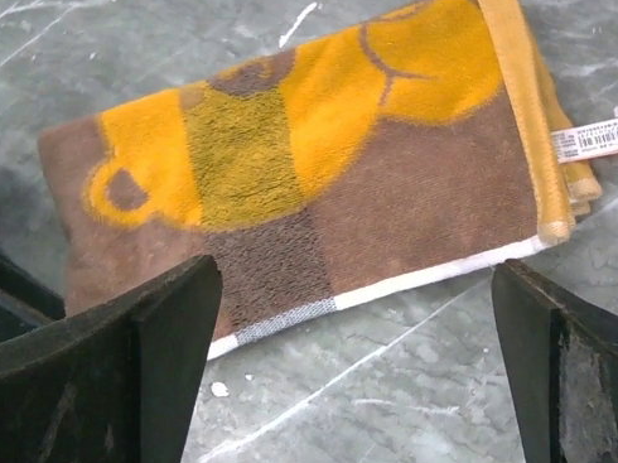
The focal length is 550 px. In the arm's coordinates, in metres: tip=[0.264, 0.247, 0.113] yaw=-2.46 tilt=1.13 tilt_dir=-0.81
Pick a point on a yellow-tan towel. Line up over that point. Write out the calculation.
Yellow-tan towel: pixel (344, 167)
Where the gripper would land: (399, 302)
Error right in the picture ≈ -0.021 m
Error up in the picture ≈ 0.057 m
Picture right, in the arm's axes = (cos(yaw), sin(yaw)) = (cos(-2.46), sin(-2.46)) = (-0.777, -0.630)
Picture up, in the arm's axes = (-sin(yaw), cos(yaw)) = (0.630, -0.777)
Move = error right × picture right + error up × picture up = -0.021 × (-0.777, -0.630) + 0.057 × (0.630, -0.777) = (0.052, -0.031) m
Target = tip + move = (0.264, 0.247) + (0.052, -0.031) = (0.316, 0.216) m
Length of the move = √(0.052² + (-0.031)²) = 0.061 m
Lined up to begin with (within 0.02 m)? 0.061 ≥ 0.02, so no
